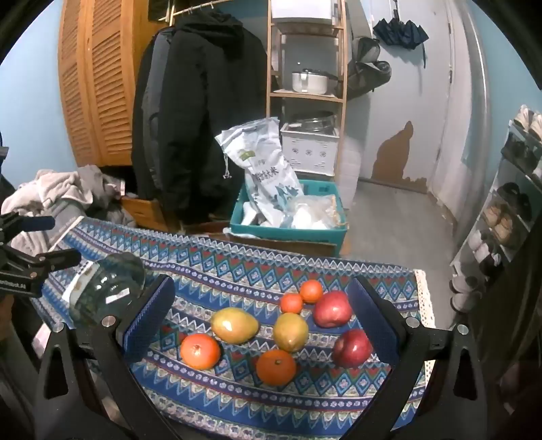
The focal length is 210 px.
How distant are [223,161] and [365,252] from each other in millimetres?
812

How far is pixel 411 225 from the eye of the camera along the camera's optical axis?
3.678 ft

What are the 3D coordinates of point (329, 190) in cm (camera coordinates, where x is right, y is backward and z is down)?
(25.7, -77.2, -11.0)

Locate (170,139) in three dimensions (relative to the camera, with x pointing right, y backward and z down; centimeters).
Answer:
(-29.1, -58.9, -25.5)

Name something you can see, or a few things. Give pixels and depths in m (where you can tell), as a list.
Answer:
- shoe rack (508, 210)
- teal crate (287, 234): 0.600 m
- wooden shelf (307, 96): 0.669 m

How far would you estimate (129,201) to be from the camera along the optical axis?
3.296 ft

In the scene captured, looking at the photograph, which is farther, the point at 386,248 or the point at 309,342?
the point at 386,248

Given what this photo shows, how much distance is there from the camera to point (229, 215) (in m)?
1.011

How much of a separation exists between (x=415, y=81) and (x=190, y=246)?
5.712 feet

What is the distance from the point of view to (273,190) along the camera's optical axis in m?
0.648

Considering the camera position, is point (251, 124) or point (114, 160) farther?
point (114, 160)

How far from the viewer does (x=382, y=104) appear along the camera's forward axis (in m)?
1.157

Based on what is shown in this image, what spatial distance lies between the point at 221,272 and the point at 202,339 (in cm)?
18.1

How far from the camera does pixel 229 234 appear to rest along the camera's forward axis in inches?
25.25

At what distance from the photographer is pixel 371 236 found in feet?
3.498

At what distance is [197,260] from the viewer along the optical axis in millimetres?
467

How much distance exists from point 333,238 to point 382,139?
1.210 m

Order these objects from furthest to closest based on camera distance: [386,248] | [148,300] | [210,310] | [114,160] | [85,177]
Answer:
[386,248]
[114,160]
[85,177]
[210,310]
[148,300]
